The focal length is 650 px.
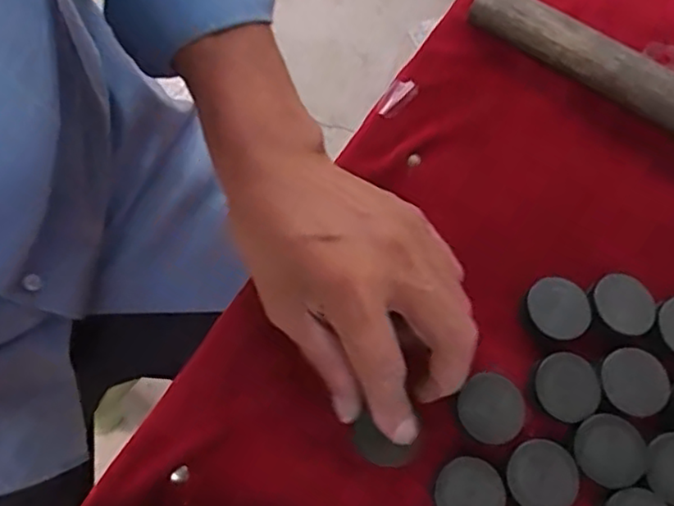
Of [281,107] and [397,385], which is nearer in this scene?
[397,385]

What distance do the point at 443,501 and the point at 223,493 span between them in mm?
101

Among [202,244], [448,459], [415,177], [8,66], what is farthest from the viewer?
[202,244]

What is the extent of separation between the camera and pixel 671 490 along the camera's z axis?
0.307 meters

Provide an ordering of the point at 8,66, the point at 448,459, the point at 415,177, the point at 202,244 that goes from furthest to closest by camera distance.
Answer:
the point at 202,244
the point at 415,177
the point at 448,459
the point at 8,66

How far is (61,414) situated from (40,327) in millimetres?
80

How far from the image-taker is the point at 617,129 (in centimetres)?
37.2

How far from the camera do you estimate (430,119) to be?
0.365 meters

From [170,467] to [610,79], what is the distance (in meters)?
0.306

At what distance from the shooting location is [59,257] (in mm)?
406

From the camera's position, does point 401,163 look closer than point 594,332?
No

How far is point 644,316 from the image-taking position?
0.330m

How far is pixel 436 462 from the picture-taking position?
0.306m

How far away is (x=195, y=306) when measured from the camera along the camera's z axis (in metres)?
0.479

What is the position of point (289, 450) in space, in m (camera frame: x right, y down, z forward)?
(-0.023, 0.093, 0.311)

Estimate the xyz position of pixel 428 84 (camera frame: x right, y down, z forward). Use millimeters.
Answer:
(52, -98, 370)

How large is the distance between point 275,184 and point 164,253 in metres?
0.219

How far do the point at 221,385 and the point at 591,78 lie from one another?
25.9cm

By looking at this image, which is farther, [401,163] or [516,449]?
[401,163]

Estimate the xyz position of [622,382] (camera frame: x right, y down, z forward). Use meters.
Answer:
(0.138, 0.062, 0.319)

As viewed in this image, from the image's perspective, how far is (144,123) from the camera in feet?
1.544

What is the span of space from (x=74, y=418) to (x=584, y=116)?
40.2 centimetres

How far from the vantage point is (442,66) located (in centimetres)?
37.2
